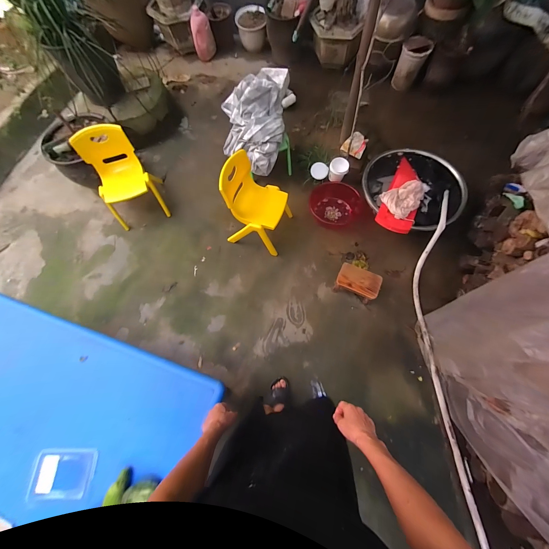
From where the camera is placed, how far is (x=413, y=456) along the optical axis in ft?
3.62

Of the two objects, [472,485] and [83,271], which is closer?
[472,485]

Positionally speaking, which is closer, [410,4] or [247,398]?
[247,398]

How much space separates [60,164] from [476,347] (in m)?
2.57

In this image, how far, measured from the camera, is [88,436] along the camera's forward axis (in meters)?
1.07

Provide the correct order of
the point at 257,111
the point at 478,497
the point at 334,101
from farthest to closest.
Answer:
1. the point at 334,101
2. the point at 257,111
3. the point at 478,497

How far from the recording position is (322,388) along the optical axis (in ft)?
4.08

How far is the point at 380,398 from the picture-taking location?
4.000 feet

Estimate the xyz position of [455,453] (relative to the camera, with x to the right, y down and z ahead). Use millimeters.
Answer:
(844, 835, 1105)

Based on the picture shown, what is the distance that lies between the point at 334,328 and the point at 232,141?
54.20 inches

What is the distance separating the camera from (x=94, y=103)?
157.5cm

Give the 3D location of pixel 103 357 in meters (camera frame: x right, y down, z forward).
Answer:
(-0.857, 0.415, 1.190)

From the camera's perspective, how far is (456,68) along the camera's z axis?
5.753ft

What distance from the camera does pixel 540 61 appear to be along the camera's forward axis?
1551mm

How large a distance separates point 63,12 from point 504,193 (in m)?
2.55

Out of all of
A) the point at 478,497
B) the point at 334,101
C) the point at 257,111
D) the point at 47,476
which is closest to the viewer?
the point at 47,476

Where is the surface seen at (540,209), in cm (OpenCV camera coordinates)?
(108.0, -26.4, 96.2)

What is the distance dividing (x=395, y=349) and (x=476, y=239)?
84.6 centimetres

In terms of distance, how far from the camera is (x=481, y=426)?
952 millimetres

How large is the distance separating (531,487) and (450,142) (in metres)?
2.38

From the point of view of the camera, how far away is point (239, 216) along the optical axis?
1407 millimetres

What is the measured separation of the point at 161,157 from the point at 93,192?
0.60 m
